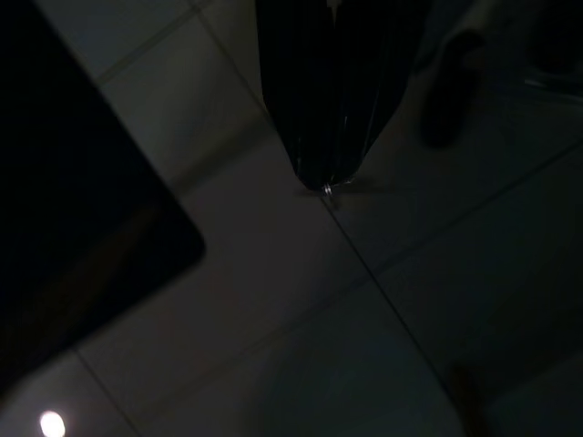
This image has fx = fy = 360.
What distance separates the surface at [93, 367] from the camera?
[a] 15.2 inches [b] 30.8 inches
b
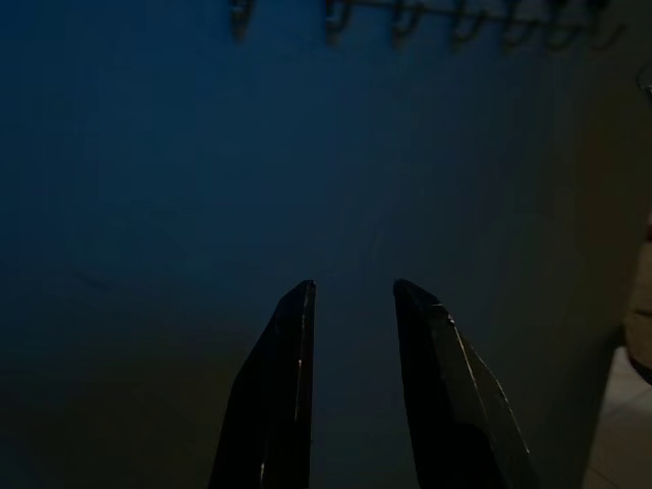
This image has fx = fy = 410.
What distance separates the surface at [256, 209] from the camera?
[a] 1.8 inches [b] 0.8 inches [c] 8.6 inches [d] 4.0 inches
c
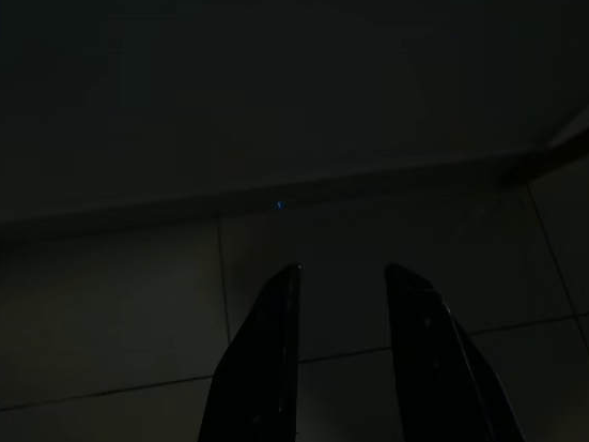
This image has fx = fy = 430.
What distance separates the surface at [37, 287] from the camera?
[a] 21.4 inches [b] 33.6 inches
b
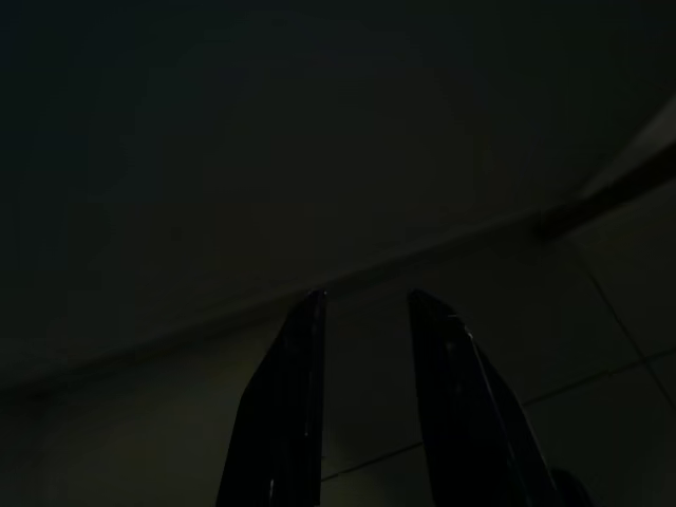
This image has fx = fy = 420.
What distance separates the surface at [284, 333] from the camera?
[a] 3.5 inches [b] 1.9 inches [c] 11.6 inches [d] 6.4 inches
a
